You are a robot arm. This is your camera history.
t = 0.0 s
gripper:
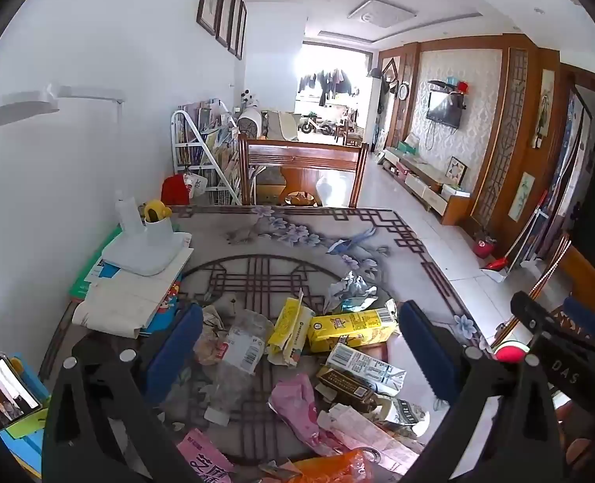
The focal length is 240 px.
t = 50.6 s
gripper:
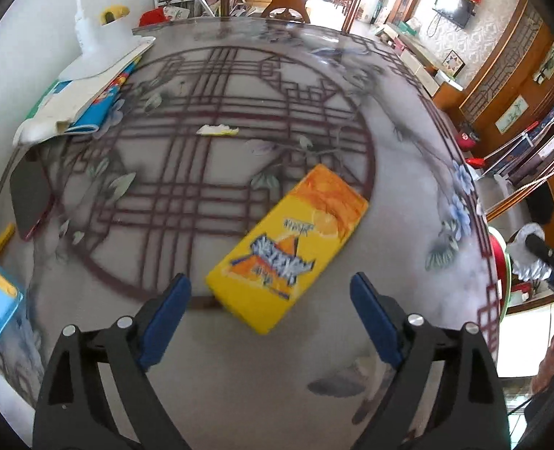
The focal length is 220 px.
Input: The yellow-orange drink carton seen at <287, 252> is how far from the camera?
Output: The camera is separated from the yellow-orange drink carton seen at <287, 252> by 0.16 meters.
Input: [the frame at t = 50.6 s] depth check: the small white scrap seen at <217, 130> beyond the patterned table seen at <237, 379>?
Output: Yes
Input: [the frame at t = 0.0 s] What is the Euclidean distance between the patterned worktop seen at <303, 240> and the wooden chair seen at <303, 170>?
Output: Between the patterned worktop seen at <303, 240> and the wooden chair seen at <303, 170>, the distance is 0.27 meters.
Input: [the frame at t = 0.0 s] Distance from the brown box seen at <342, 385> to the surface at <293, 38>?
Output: As the crow flies, the surface at <293, 38> to the brown box seen at <342, 385> is 3.92 meters.
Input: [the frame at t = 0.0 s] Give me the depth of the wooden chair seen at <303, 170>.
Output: The camera sees the wooden chair seen at <303, 170> at a depth of 0.76 meters.
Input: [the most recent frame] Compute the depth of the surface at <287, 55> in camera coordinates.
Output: The surface at <287, 55> has a depth from the camera of 0.32 meters.
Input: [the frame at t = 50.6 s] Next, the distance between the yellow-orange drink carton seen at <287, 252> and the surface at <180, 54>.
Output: The estimated distance from the surface at <180, 54> to the yellow-orange drink carton seen at <287, 252> is 0.41 meters.
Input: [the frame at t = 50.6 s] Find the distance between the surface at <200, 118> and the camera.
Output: The range from the camera to the surface at <200, 118> is 0.23 meters.
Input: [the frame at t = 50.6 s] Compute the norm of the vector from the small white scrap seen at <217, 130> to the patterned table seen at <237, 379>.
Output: The straight-line distance between the small white scrap seen at <217, 130> and the patterned table seen at <237, 379> is 0.25 meters.
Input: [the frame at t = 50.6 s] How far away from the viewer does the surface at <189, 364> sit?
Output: The depth of the surface at <189, 364> is 0.15 meters.
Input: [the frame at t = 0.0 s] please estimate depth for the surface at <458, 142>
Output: From the lens, the surface at <458, 142> is about 2.41 meters away.
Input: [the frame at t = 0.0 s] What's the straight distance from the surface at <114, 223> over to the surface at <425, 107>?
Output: The segment joining the surface at <114, 223> and the surface at <425, 107> has a length of 4.04 meters.
